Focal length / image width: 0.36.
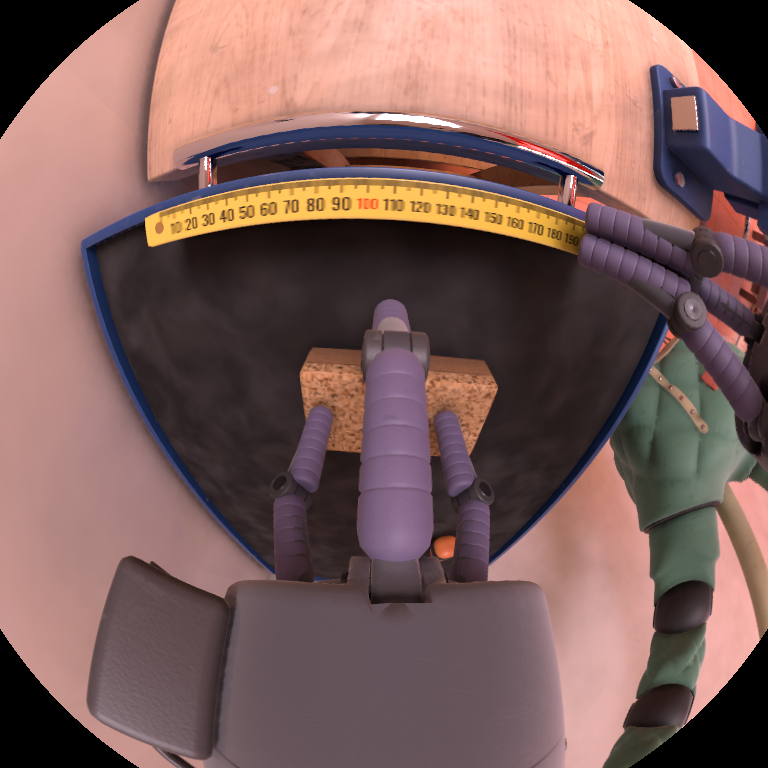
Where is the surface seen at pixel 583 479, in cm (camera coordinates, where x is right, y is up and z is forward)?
(71.3, -34.1, 75.8)

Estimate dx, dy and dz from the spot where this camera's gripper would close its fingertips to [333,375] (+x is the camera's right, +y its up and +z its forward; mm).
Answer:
(-27, 12, 10)

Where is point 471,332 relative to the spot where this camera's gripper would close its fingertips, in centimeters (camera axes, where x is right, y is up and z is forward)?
(5.1, 3.8, 2.4)

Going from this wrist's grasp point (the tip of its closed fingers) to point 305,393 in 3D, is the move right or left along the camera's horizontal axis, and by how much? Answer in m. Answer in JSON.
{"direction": "left", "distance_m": 0.044}

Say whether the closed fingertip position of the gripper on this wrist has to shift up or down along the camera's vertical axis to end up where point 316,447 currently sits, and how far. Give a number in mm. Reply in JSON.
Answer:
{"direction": "down", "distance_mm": 22}

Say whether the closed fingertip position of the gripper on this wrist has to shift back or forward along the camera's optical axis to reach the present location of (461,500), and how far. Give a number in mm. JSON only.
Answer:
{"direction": "back", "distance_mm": 21}

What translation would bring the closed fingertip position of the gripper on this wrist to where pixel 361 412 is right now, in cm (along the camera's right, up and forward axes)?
(-1.4, -0.9, 2.3)

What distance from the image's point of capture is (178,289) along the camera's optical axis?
0.442 feet

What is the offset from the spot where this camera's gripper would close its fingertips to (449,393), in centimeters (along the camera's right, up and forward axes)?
(3.5, 0.2, 1.5)

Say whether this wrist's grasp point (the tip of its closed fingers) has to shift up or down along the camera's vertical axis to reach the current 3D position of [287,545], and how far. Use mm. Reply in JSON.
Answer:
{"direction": "down", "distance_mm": 50}

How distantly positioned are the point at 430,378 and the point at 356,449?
0.07 meters

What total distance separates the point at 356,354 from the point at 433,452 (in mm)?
81

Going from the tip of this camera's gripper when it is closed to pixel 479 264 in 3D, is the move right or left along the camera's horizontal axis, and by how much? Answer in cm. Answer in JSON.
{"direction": "right", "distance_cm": 5.0}

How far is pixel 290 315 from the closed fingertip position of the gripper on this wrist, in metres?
0.07

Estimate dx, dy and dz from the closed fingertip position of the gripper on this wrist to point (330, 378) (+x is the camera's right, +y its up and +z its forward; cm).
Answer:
(-2.9, 1.0, 1.0)

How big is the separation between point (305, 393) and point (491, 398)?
0.342ft

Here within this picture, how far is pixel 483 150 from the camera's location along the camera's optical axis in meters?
0.14

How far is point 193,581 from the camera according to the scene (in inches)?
9.54

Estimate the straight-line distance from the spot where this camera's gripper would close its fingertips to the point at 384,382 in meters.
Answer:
0.07

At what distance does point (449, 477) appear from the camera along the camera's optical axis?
0.12 meters
